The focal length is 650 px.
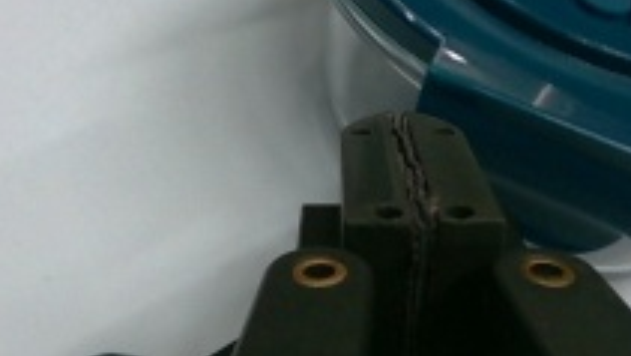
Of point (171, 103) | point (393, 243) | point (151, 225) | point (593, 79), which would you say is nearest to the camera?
point (393, 243)

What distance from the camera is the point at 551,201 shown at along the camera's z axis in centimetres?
10.2

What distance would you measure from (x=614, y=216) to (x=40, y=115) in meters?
0.143

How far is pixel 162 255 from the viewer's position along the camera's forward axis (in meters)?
0.154

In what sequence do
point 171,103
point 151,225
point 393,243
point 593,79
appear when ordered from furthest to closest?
1. point 171,103
2. point 151,225
3. point 593,79
4. point 393,243

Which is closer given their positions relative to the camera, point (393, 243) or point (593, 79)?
point (393, 243)

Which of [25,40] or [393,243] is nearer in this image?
[393,243]

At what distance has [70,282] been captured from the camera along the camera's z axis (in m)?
0.146

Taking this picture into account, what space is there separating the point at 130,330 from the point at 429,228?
9.0 centimetres

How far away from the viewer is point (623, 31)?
4.68 inches

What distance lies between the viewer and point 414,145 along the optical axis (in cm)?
8.9

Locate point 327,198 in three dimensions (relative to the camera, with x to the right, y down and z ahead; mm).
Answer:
(3, 5, 169)

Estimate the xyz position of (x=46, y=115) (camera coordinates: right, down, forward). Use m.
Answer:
(-0.072, -0.017, 0.175)

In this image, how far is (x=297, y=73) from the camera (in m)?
0.199

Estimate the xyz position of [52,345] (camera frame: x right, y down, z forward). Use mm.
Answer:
(-54, 35, 137)

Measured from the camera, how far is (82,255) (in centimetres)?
15.1

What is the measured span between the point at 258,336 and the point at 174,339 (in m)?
0.086

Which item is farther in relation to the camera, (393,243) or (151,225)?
(151,225)

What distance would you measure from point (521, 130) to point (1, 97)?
14.2 centimetres

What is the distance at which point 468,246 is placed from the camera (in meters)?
0.074

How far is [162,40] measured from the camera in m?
0.200

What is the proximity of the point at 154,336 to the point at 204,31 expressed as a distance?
10.3 cm
